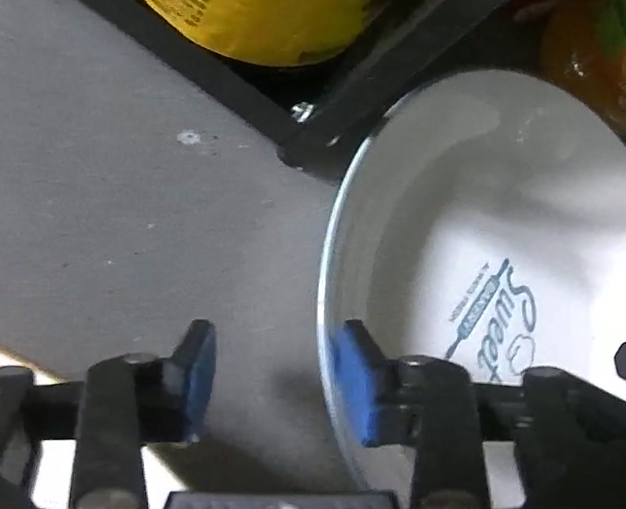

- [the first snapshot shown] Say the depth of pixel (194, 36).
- 170 mm
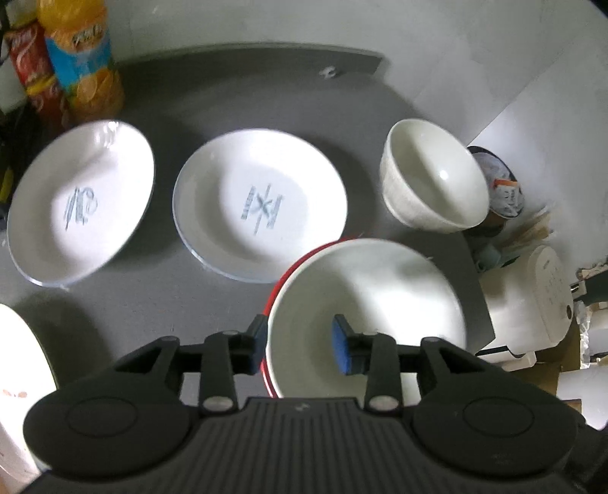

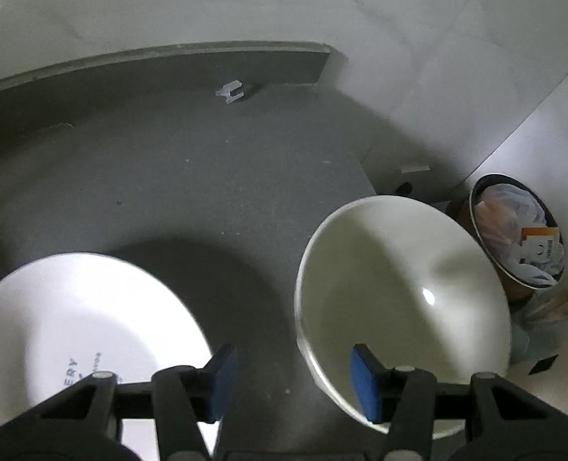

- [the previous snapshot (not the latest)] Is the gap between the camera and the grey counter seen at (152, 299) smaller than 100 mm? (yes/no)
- no
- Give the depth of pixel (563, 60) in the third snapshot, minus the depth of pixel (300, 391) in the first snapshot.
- 278 mm
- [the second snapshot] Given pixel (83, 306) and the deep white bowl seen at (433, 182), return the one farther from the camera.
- the deep white bowl seen at (433, 182)
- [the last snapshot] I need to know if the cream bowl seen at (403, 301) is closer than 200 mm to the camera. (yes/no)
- no
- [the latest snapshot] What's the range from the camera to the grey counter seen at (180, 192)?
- 283 mm
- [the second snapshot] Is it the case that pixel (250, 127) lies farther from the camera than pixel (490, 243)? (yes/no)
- no
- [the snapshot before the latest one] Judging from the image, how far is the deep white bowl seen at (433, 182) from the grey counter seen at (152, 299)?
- 371 mm
